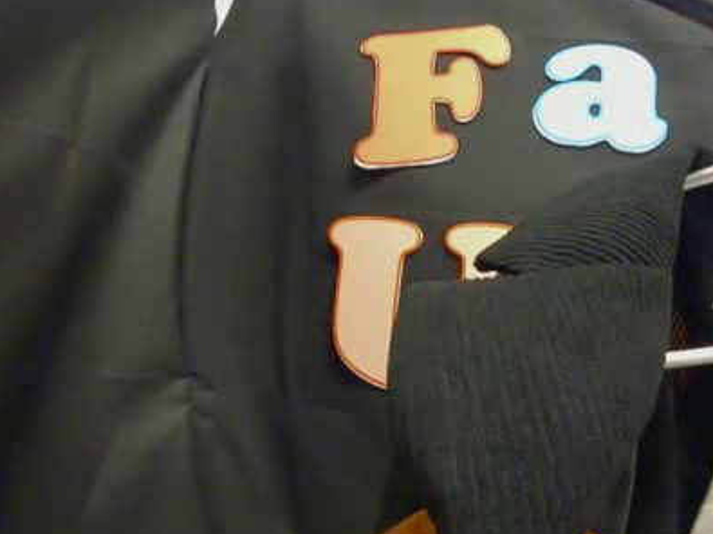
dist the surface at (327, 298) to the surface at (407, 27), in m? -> 0.616 meters.
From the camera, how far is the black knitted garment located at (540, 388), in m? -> 0.114 meters.
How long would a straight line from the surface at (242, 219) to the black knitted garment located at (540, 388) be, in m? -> 0.965 meters.
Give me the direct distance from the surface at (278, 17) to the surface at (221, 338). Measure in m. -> 0.768 meters.
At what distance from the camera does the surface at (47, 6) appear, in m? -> 0.710 meters.
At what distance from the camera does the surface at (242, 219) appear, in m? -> 1.038 meters.
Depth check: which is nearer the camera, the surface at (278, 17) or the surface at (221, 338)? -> The surface at (221, 338).
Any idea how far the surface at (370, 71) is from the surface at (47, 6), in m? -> 0.612 meters.
